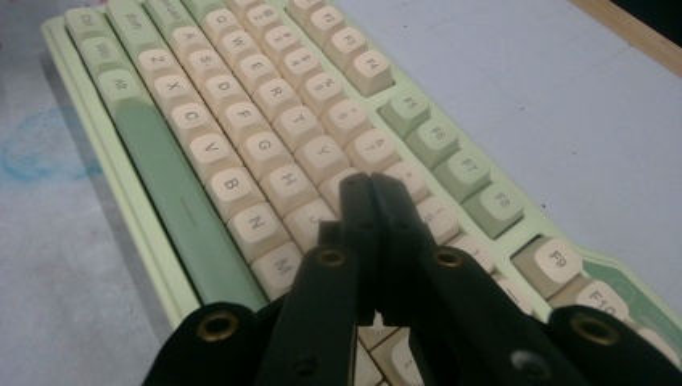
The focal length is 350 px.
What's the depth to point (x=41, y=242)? approx. 0.139 m
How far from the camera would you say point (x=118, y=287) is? approx. 0.134 m
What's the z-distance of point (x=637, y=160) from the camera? approx. 0.216 m
